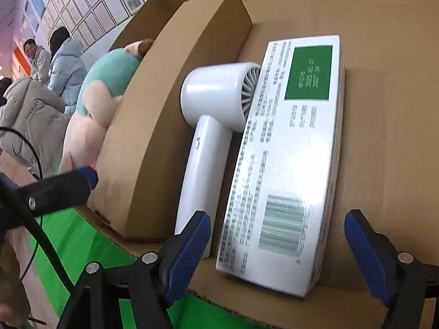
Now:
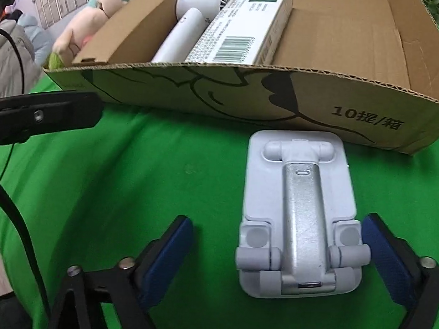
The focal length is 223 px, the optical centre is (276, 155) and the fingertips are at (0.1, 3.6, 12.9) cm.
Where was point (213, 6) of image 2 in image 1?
[233, 108]
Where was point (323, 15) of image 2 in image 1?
[384, 76]
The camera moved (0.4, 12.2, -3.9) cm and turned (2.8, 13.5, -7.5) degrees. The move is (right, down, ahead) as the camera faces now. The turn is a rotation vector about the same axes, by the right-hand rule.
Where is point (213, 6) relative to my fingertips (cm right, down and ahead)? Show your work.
In image 1: (233, 108)
Lens distortion: too large to triangulate
Depth by eye: about 18.4 cm
Right of the camera: about -6.4 cm
Down from the camera: about -15.3 cm
Offset = (right, down, depth) - fingertips = (-6.4, -15.3, 18.4) - (0.1, 3.6, 12.9) = (-6.5, -18.9, 5.5) cm
Would closing now pinch that exact spot? no
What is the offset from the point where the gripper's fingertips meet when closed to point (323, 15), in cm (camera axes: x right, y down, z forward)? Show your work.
In image 1: (384, 76)
Lens distortion: too large to triangulate
Depth by eye: about 22.5 cm
Right of the camera: about 5.7 cm
Down from the camera: about -16.8 cm
Offset = (right, down, depth) - fingertips = (5.7, -16.8, 22.5) - (0.1, 3.6, 12.9) = (5.6, -20.4, 9.6) cm
Would closing now pinch that exact spot? no
